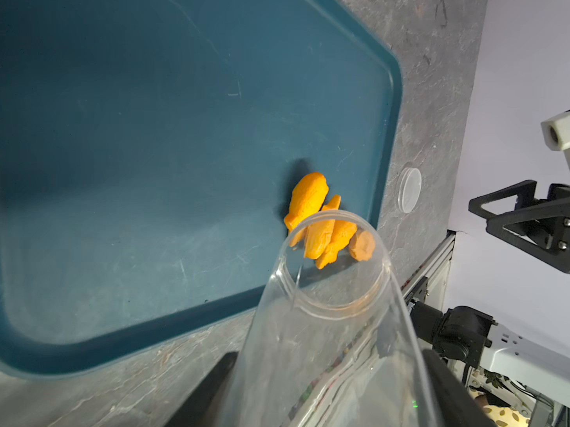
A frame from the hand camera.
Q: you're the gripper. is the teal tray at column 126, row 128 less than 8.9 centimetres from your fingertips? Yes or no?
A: no
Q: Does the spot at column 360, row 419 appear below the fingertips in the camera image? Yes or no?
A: yes
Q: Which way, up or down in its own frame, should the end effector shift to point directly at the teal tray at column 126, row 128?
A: up
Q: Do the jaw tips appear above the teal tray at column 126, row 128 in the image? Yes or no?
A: no
